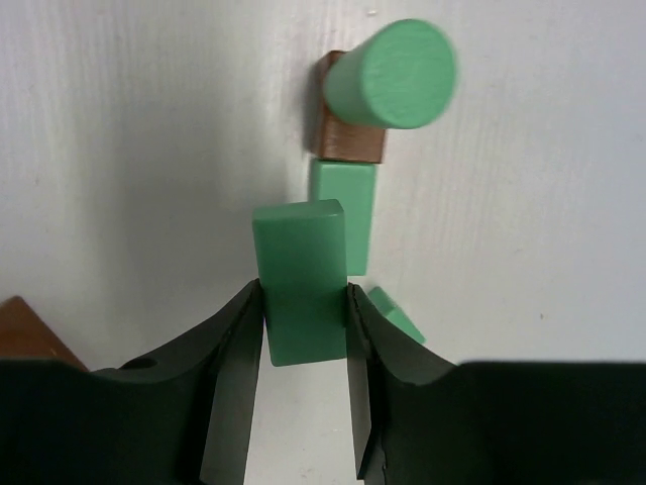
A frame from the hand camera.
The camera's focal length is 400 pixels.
If x runs from the photo's left edge rightward, is the green block at pixel [299, 237]'s x minus the green cylinder at pixel [396, 81]'s x negative?
yes
Which edge of the image, left or right, should be trimmed inward to remove the green cylinder at pixel [396, 81] while keeping the green block at pixel [299, 237]?
right
If the reddish-brown block at pixel [341, 141] gets picked up only if it is not closer to the camera than the green cylinder at pixel [396, 81], does the reddish-brown block at pixel [341, 141] get picked up?
yes
If the photo is revealed on screen with an upward wipe, which of the green block at pixel [299, 237] or the green cylinder at pixel [396, 81] shows up first?
the green block
